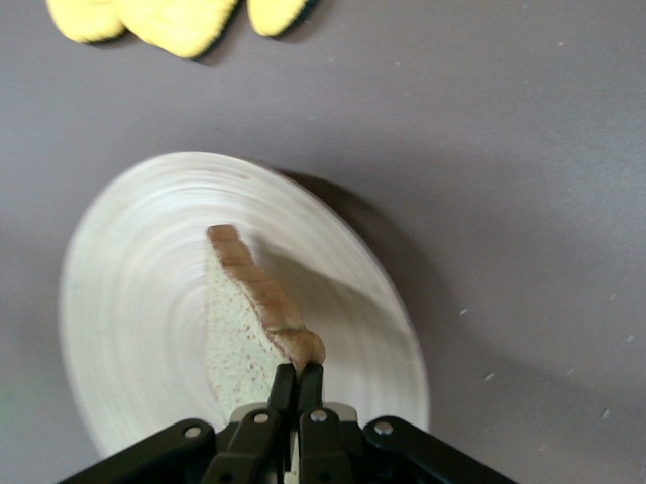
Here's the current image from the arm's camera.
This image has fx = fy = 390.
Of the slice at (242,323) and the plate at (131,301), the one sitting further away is the plate.
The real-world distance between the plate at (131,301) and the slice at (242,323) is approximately 18.6 centimetres.
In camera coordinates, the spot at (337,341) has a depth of 24.9 centimetres.
